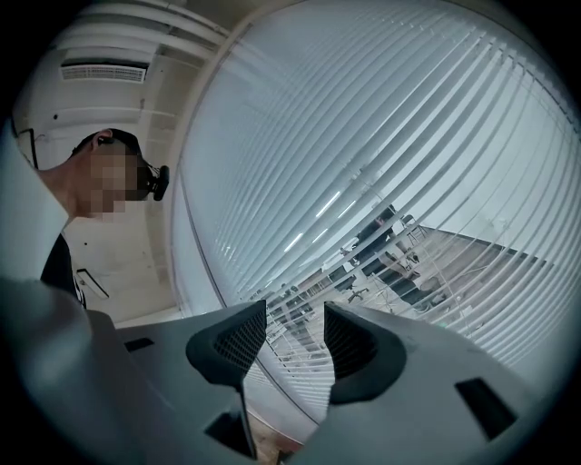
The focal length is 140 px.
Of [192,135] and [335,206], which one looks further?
[192,135]

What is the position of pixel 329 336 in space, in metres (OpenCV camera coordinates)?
(0.028, 0.082, 0.090)

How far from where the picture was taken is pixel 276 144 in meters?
0.228

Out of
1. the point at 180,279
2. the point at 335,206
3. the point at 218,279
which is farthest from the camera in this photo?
the point at 180,279

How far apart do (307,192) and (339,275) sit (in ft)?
0.438

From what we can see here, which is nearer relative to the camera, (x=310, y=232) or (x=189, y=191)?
(x=310, y=232)

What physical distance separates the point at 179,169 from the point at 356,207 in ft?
3.494

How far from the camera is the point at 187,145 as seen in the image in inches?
23.91

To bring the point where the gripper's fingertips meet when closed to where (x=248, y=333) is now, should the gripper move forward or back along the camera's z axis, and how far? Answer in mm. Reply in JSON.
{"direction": "back", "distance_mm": 30}

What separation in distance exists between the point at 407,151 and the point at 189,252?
85.6 centimetres

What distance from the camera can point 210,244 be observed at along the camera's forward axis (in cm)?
43.3

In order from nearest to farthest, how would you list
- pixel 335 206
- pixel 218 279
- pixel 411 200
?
pixel 411 200 → pixel 335 206 → pixel 218 279

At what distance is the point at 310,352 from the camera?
234 millimetres

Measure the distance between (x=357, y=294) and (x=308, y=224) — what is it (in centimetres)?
12.7

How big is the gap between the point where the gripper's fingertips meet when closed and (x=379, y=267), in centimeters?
13.1

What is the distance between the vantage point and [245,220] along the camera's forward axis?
0.299 m

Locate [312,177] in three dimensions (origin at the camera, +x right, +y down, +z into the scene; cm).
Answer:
(3.0, -8.1, 19.6)

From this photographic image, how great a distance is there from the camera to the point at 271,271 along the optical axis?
0.883 ft

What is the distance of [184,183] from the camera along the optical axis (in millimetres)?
609

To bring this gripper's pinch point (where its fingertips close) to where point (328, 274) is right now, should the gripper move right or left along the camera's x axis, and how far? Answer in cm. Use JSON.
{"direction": "right", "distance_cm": 6.1}

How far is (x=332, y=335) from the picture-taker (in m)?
0.085

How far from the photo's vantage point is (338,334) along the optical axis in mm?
79

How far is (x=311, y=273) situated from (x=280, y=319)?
15.2 centimetres

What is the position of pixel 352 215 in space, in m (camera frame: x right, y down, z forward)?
(0.079, -0.021, 0.172)

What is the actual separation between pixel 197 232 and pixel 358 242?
0.584 metres

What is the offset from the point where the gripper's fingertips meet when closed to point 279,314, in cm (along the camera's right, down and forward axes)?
(-2.3, 13.1, 16.9)
